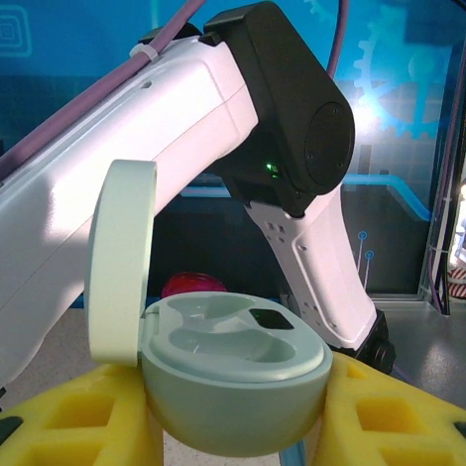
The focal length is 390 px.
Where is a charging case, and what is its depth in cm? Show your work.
Location: (235, 369)
Opposite edges: (92, 227), (296, 442)
Span in pixels = √((296 − 92)² + (442 − 227)²) = 296 px
True span ≈ 5.6 cm
Distance = focal length × true span / span in pixels = 390 × 5.6 / 296 = 7.4 cm
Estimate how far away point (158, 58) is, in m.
0.196
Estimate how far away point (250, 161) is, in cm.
24.9
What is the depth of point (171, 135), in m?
0.180
